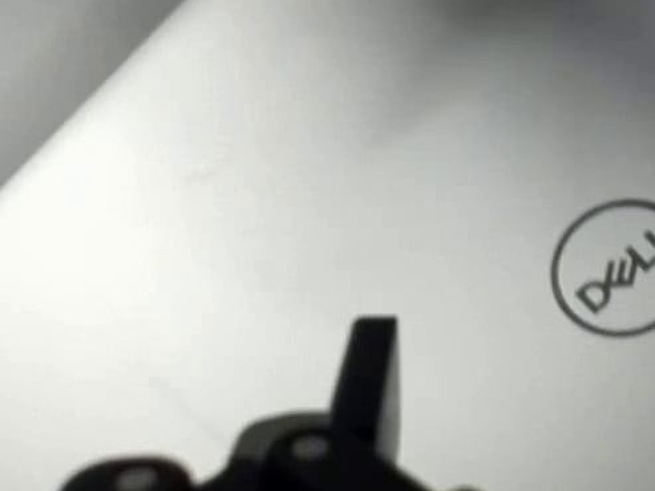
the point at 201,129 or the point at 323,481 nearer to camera The point at 323,481.
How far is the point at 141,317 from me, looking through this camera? 0.278 m.
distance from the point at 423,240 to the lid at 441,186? 0.016 m.
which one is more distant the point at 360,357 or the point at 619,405 The point at 619,405.
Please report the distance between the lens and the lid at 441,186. 0.256 m.
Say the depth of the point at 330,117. 0.257 m.
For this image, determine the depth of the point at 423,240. 0.260 m.
